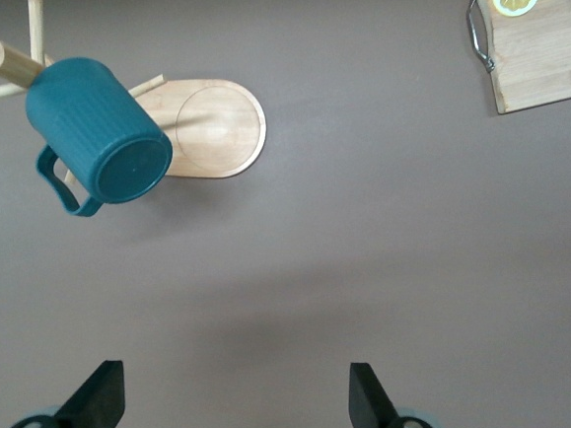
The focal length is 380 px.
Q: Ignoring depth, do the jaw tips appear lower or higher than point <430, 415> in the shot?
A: higher
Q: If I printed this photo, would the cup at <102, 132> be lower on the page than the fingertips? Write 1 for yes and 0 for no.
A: 0
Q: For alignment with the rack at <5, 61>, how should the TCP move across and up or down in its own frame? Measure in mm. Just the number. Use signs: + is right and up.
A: -171, 168
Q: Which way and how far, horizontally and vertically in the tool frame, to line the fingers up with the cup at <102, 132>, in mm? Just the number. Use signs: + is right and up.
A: -105, 119
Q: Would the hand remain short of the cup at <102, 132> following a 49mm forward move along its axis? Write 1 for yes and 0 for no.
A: 1
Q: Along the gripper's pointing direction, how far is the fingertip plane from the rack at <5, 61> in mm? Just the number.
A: 118
